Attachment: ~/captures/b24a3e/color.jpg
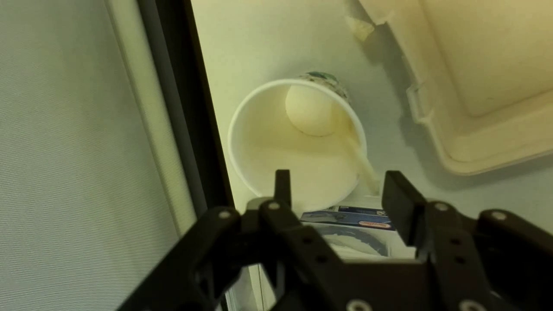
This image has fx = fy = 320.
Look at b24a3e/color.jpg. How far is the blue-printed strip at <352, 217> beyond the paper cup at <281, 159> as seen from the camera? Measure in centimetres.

~5.1 centimeters.

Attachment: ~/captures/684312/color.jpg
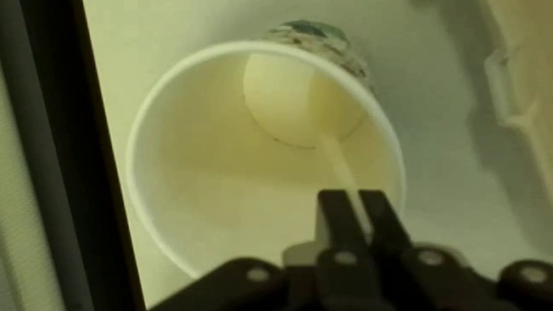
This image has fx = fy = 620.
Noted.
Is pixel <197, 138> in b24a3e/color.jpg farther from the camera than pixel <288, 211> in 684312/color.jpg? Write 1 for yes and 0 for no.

1

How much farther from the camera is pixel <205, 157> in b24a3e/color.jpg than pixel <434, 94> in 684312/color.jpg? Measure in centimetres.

10.4 centimeters.

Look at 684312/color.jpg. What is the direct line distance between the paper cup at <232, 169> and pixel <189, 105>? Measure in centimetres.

~4.1 centimeters.

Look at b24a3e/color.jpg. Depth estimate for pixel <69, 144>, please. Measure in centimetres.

~27.0 centimeters.

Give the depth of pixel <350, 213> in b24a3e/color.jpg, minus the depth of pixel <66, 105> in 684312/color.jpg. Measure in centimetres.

-4.9 centimeters.

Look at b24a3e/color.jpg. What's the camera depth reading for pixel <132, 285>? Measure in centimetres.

~33.3 centimeters.

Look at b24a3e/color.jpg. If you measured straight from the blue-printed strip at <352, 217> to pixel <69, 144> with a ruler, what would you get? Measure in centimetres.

~26.0 centimeters.

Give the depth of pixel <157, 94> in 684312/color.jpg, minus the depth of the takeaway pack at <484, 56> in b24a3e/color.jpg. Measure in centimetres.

-5.8 centimeters.

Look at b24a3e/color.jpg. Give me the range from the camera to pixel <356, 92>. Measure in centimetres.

~28.8 centimeters.

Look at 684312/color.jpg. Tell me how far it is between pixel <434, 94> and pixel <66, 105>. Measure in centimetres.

~20.8 centimeters.

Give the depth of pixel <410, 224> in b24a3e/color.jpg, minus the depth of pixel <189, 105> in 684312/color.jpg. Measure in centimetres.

-9.4 centimeters.

